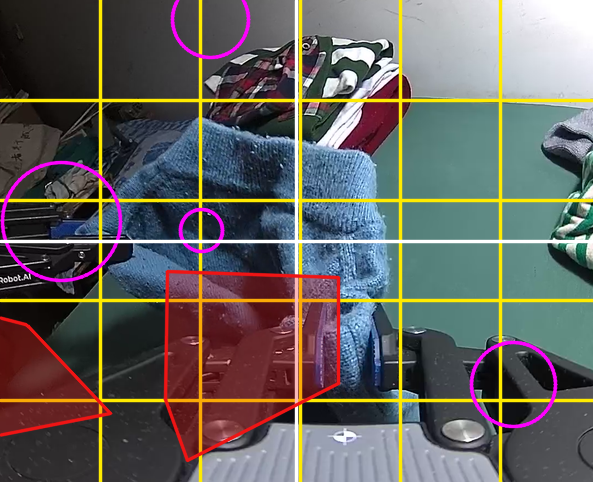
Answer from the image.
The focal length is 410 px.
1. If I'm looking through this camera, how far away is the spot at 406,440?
The spot at 406,440 has a depth from the camera of 56 mm.
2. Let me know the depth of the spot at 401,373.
In camera coordinates, the spot at 401,373 has a depth of 95 mm.
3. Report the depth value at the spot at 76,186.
The depth of the spot at 76,186 is 838 mm.
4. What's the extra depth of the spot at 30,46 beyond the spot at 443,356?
Relative to the spot at 443,356, the spot at 30,46 is further back by 1288 mm.
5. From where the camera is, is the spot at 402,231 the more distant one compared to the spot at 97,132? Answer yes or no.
no
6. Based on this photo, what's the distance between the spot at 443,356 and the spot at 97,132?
The spot at 443,356 and the spot at 97,132 are 959 mm apart.
